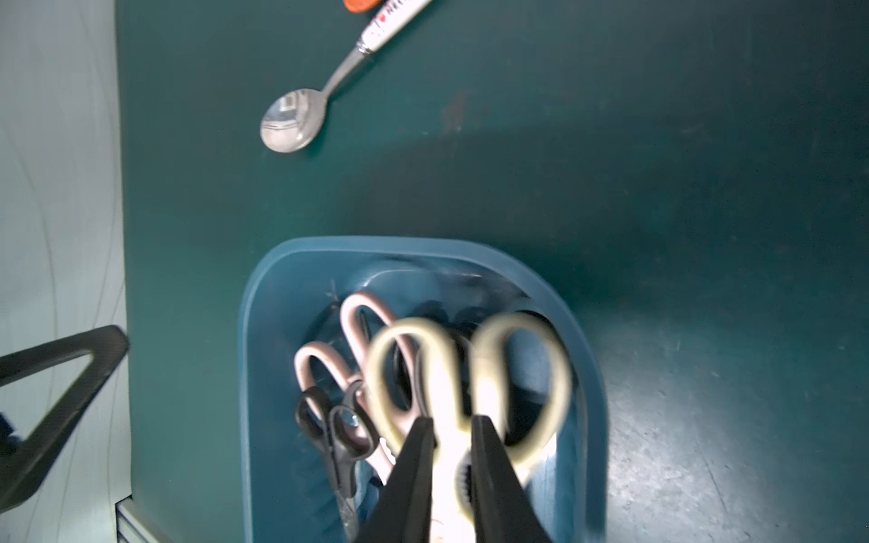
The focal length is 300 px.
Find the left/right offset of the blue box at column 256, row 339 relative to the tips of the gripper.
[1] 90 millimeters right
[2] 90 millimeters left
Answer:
2
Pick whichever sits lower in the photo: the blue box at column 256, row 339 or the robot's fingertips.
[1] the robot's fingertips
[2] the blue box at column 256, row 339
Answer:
1
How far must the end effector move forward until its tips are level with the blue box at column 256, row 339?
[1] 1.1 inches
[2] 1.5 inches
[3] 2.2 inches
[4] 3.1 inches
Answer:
3
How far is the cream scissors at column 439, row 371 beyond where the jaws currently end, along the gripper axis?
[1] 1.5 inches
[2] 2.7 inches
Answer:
1
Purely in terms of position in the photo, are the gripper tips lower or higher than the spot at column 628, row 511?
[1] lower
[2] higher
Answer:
2
